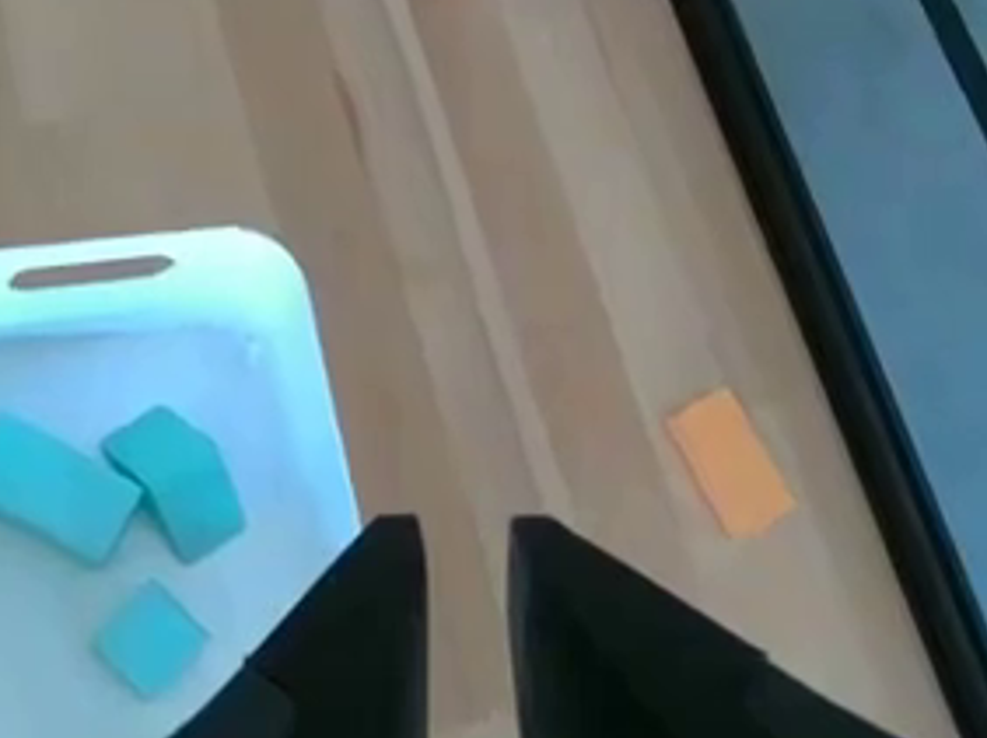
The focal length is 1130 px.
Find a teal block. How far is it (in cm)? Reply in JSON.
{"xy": [152, 641], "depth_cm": 39.7}
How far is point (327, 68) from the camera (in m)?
0.529
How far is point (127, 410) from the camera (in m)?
0.448
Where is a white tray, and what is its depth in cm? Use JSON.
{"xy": [57, 337], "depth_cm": 44.4}
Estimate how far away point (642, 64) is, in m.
0.579
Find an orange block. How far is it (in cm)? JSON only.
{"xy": [712, 431], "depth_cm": 51.6}
